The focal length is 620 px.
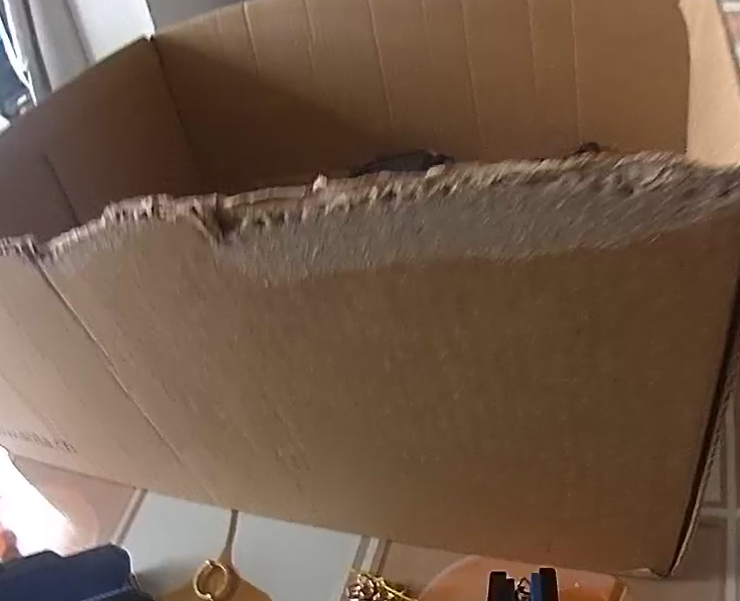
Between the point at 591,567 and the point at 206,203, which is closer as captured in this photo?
the point at 206,203

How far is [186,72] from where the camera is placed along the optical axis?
13.55 inches

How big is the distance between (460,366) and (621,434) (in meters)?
0.030

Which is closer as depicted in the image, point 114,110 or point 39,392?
point 39,392

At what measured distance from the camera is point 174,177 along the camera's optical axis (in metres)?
0.369

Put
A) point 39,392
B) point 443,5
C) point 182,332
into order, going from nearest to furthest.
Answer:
point 182,332, point 39,392, point 443,5

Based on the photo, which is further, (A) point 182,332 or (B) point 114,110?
(B) point 114,110

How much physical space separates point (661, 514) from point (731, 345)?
5.0 centimetres

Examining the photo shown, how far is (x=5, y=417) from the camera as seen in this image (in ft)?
0.695

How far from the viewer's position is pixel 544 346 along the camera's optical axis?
0.090 meters

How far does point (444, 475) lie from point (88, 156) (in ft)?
0.902

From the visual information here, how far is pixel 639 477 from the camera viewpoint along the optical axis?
103 mm

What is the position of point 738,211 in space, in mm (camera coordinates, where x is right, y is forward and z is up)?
(42, 64, 12)

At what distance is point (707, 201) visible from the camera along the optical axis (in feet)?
0.212

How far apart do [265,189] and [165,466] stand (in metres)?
0.228

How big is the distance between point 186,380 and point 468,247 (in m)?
0.079

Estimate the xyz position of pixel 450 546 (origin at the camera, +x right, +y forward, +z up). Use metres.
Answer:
(0.020, 0.150, -0.063)

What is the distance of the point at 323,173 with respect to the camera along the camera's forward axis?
0.353m

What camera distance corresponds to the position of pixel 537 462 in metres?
0.111

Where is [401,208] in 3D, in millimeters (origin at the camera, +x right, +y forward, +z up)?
(4, 83, 12)

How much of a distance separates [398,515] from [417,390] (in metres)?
0.055

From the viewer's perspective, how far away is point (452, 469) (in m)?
0.123

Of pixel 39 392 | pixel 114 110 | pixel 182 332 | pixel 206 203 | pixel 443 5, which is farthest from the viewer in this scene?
pixel 114 110
